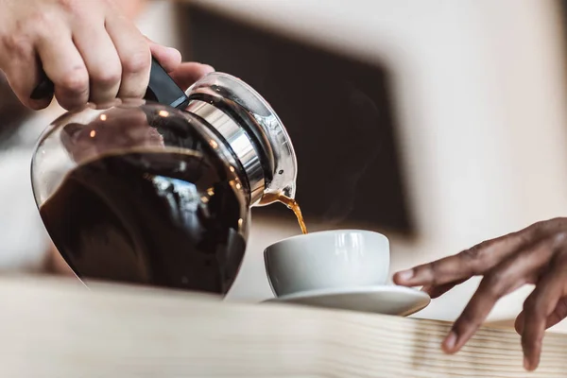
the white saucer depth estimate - 30.1 inches
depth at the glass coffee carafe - 28.6 inches
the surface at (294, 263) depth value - 32.4 inches
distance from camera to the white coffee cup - 31.9 inches
